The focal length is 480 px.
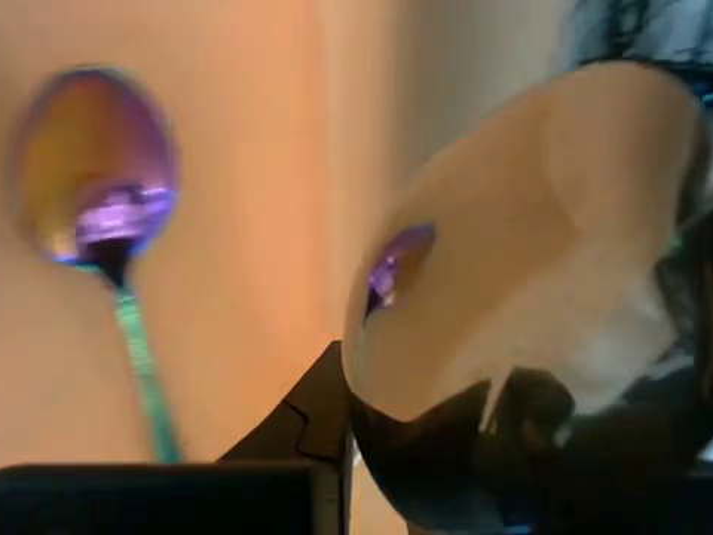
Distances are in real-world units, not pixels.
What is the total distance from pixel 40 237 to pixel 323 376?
0.076 metres

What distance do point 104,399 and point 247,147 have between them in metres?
0.087

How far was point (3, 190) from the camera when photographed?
100 mm

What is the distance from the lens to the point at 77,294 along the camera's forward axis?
4.74 inches

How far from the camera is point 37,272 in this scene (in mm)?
112

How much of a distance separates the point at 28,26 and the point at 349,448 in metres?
0.102

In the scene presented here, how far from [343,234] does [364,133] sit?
37mm

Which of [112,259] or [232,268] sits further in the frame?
[232,268]

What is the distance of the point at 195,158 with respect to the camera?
12.8 centimetres

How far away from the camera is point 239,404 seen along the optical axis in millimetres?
181

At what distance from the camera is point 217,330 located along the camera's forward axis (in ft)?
0.520

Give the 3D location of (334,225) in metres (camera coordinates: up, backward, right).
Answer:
(0.015, -0.175, -0.008)

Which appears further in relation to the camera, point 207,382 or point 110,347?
point 207,382

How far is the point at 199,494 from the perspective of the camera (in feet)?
0.112

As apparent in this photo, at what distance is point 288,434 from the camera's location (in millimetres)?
64

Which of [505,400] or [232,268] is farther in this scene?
[232,268]

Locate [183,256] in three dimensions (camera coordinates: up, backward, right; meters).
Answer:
(0.003, -0.138, -0.051)
